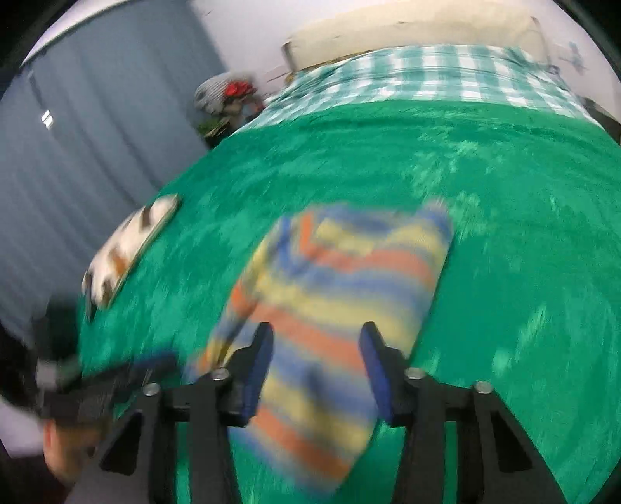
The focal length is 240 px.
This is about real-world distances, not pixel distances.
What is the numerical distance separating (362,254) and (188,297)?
24.7cm

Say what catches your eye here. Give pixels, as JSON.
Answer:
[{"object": "garment", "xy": [330, 302]}]

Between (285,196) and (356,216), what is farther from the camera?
(285,196)

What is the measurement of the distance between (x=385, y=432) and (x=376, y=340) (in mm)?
88

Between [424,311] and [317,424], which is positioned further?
[424,311]

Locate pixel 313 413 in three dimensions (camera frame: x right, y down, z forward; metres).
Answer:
(0.000, 0.104, 0.145)

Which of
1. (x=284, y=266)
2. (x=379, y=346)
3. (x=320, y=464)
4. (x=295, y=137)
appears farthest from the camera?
(x=295, y=137)

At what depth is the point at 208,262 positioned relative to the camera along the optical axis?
1.117 ft

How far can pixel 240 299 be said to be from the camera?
9.58 inches

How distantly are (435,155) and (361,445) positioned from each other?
0.382 meters

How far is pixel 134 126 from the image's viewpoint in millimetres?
1141

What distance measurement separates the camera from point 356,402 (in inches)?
5.52

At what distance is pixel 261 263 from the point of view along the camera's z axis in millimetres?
271

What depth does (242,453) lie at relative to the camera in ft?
0.471

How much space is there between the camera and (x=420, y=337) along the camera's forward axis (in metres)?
0.165

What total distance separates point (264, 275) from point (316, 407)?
0.524 ft

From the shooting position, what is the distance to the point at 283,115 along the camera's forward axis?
3.460 ft

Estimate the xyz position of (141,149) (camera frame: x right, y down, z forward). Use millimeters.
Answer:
(-1274, -862, 1262)
